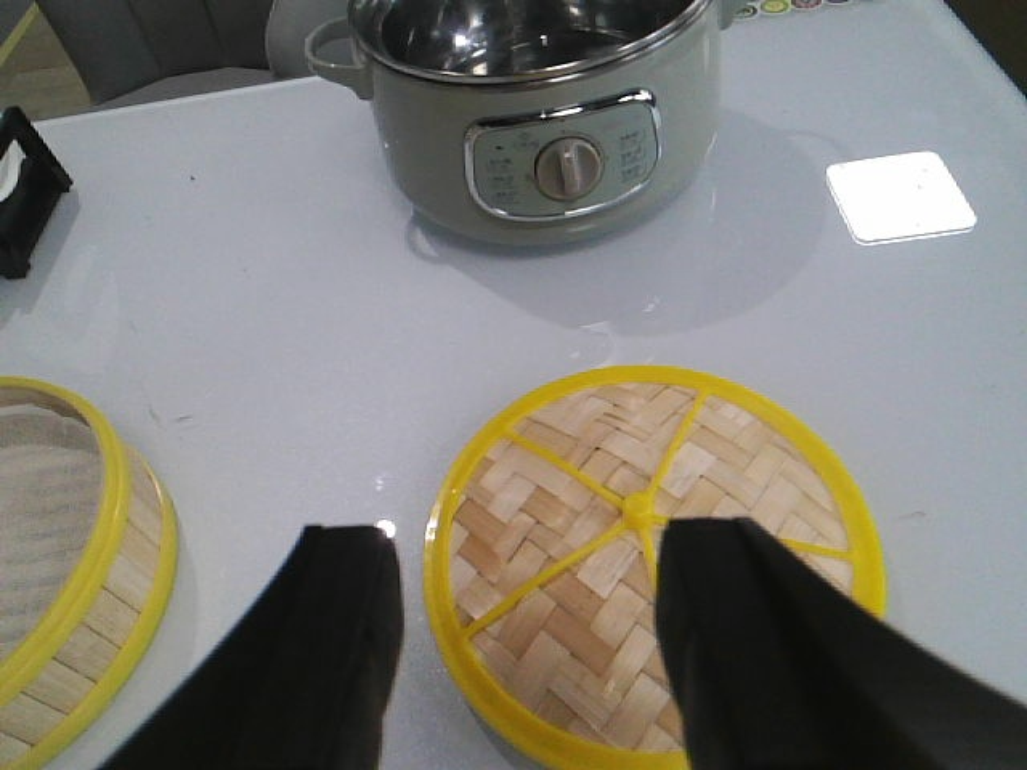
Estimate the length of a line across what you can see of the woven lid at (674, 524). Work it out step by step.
Real span ~ 22.0 cm
Edge pixels: (464, 691), (800, 425)
Apparent span = sqrt((800 - 464)**2 + (691 - 425)**2) = 429 px
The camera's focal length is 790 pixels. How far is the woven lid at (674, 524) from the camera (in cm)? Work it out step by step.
Distance from the camera = focal length * real span / apparent span = 790 * 22.0 / 429 = 40.5 cm
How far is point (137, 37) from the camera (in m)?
1.32
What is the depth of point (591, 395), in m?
0.45
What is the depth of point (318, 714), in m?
0.07
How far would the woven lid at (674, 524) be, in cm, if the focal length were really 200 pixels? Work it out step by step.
Distance from the camera = focal length * real span / apparent span = 200 * 22.0 / 429 = 10.3 cm
